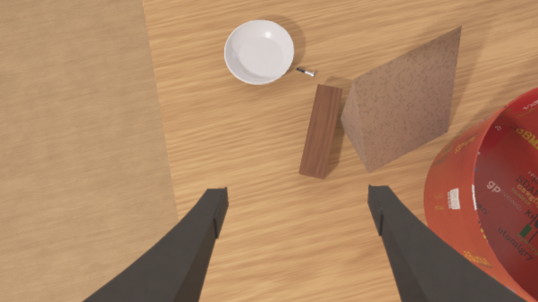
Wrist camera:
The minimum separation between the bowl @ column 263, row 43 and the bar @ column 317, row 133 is 1.5 in.
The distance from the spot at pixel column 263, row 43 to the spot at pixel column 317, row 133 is 5.3 in.
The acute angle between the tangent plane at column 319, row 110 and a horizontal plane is 0 deg.
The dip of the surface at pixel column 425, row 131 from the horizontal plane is 62 deg.
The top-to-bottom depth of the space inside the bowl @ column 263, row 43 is 0.6 in.
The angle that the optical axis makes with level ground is 77 deg.
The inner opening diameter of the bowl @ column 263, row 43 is 3.1 in.
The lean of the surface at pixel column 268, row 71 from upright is 89 deg.
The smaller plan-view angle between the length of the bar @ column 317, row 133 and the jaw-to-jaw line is 77 deg.
